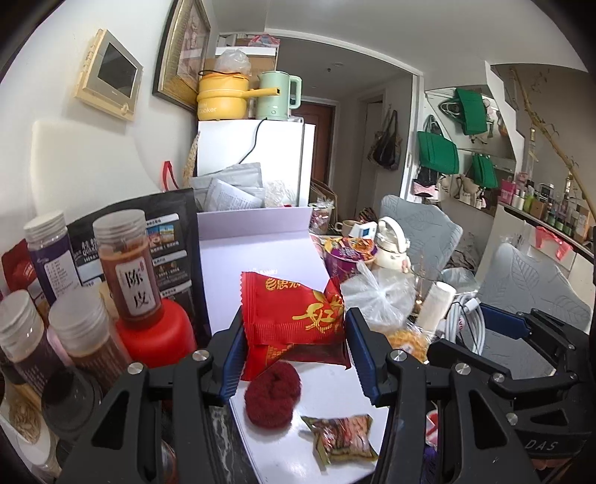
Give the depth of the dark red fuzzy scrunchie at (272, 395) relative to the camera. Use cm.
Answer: 25.6 centimeters
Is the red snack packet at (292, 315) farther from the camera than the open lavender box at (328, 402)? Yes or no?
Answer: No
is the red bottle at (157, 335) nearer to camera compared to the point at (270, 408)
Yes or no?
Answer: Yes
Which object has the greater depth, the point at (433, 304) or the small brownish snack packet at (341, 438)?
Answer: The point at (433, 304)
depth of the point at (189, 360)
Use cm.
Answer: 7.2 centimeters
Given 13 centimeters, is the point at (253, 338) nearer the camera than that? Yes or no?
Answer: Yes
